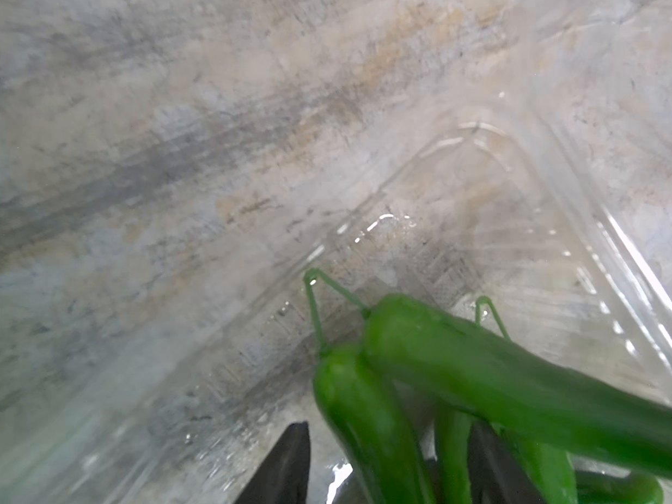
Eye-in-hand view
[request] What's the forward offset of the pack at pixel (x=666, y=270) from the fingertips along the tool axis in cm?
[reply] 7.0
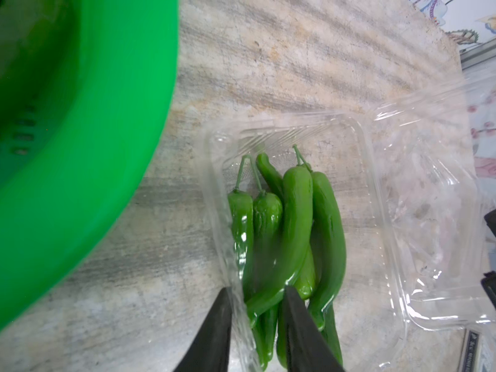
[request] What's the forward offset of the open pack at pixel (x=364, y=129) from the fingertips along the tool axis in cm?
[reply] 19.0
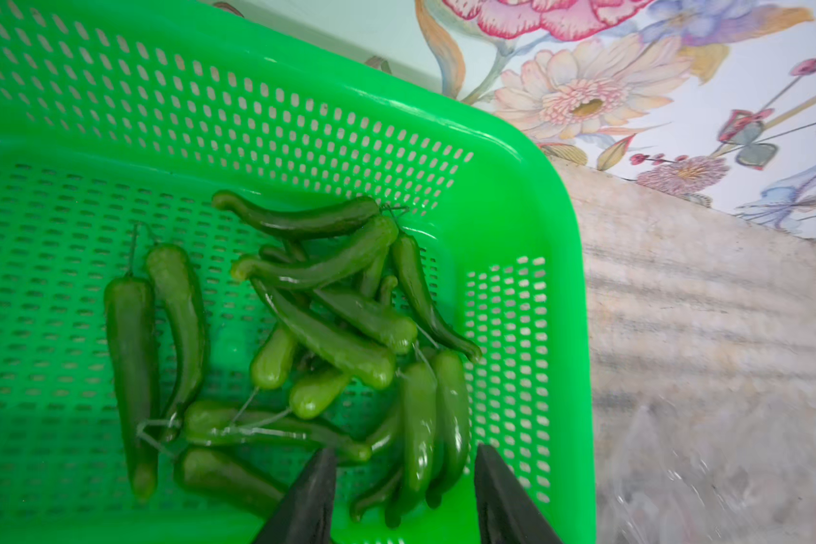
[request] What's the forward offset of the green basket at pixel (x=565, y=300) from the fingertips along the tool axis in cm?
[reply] 9.5
